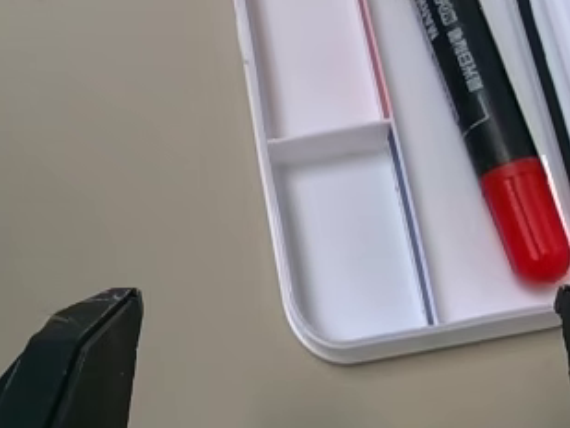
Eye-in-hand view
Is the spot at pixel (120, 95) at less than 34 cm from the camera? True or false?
true

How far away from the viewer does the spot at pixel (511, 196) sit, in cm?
about 19.6 cm

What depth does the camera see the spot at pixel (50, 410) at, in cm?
about 8.3 cm

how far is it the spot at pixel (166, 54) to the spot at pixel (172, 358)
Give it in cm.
about 9.9 cm

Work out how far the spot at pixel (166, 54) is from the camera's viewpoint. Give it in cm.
about 23.8 cm

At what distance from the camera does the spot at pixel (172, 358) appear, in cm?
about 20.1 cm

